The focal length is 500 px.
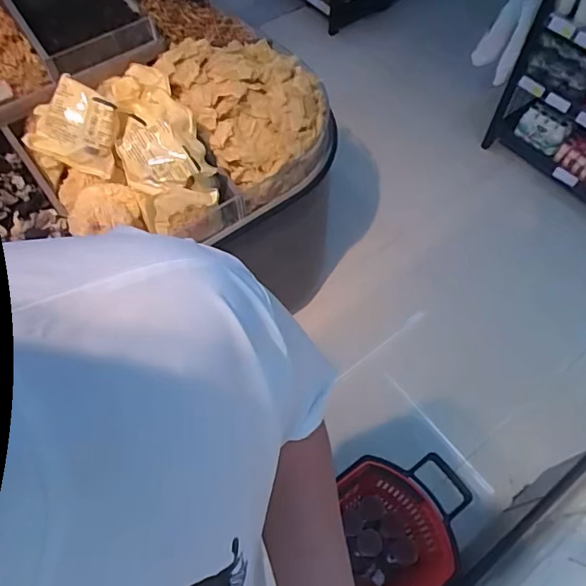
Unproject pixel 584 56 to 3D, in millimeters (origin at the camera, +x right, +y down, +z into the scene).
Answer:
(1027, -830, 1742)

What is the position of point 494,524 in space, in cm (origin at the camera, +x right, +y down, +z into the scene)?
(57.1, 65.7, 140.4)

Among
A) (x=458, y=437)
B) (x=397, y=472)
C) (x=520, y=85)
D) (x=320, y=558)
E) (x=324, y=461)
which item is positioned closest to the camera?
(x=320, y=558)

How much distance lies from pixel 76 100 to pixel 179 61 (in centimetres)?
38.0

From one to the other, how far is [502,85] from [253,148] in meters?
1.399

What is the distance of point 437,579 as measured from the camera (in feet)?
3.898

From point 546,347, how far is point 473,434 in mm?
579

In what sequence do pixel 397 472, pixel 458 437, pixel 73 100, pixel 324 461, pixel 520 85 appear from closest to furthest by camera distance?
pixel 324 461, pixel 73 100, pixel 397 472, pixel 520 85, pixel 458 437

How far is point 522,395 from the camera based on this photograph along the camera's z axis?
250.4 centimetres

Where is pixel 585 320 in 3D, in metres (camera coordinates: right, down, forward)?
(1.379, 0.132, 2.333)

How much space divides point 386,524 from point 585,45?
66.20 inches

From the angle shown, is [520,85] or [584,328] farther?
[584,328]

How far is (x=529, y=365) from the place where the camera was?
2.514 m

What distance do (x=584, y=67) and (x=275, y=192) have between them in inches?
50.05

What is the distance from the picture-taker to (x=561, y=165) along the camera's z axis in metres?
2.057

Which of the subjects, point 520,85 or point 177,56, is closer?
point 177,56

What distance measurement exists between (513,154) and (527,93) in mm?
300

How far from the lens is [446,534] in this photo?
121.7 cm

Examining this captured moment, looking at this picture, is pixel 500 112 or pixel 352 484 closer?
pixel 352 484

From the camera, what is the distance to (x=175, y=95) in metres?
1.268

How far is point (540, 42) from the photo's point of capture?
1857 mm

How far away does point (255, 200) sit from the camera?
4.391 ft

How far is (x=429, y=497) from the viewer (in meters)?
1.255
